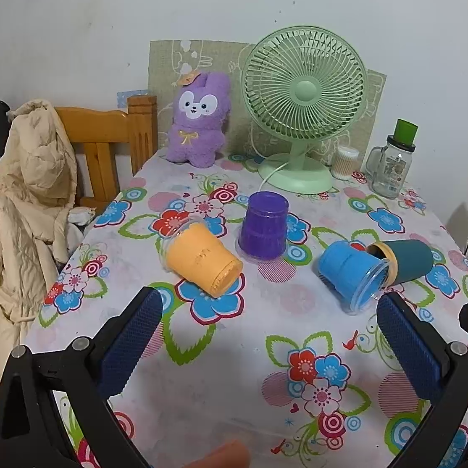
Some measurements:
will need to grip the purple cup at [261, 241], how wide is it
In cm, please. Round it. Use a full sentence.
The width across the purple cup at [261, 241] works out to 6 cm.
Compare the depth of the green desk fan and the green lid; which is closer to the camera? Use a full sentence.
Of the two, the green desk fan and the green lid, the one nearest the camera is the green desk fan.
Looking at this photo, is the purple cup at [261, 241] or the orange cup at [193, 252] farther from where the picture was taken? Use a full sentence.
Measured from the camera, the farther of the purple cup at [261, 241] and the orange cup at [193, 252] is the purple cup.
